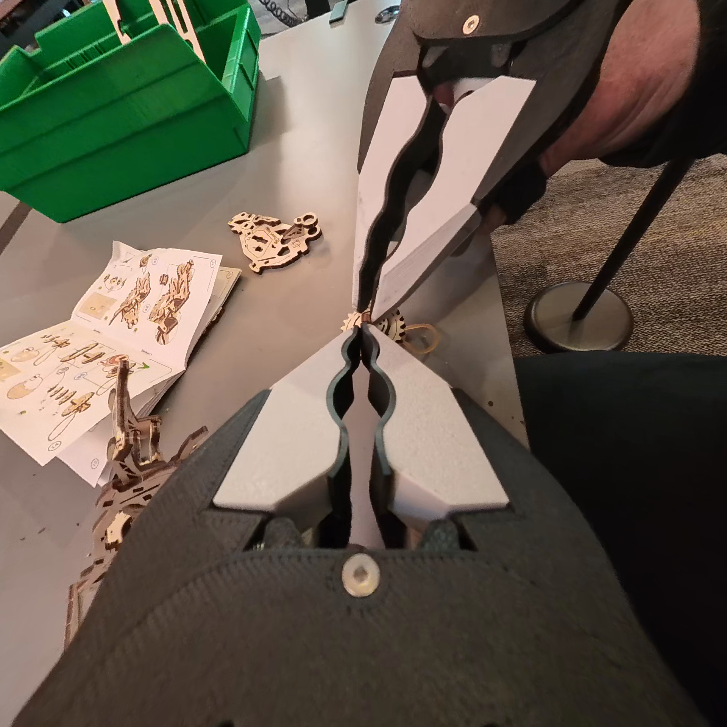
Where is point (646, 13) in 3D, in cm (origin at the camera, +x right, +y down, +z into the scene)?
(10.8, -13.4, 11.6)

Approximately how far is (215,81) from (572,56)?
11.39 inches

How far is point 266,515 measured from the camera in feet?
0.204

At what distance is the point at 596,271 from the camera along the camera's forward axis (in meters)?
0.870

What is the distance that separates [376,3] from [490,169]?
46.8 cm

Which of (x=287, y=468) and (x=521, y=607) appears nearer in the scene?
(x=521, y=607)

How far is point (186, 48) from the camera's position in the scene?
0.779 feet

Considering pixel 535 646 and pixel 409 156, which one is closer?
pixel 535 646

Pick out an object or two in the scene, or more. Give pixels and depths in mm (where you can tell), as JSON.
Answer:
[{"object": "green bin", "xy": [118, 97], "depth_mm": 262}, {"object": "gears", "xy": [393, 325], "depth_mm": 158}, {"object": "yellow rubber band", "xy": [422, 337]}]

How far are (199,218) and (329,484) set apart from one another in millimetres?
320

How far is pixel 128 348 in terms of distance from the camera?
0.243 metres

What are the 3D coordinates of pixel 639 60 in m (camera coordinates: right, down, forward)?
(0.109, -0.120, 0.121)

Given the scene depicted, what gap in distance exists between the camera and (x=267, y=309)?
0.222m

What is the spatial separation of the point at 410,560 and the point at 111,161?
44.2 cm

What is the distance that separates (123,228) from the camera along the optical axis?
1.079ft

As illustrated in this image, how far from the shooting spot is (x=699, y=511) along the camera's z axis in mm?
130

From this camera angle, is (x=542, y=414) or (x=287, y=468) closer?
(x=287, y=468)

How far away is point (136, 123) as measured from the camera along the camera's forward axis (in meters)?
0.282
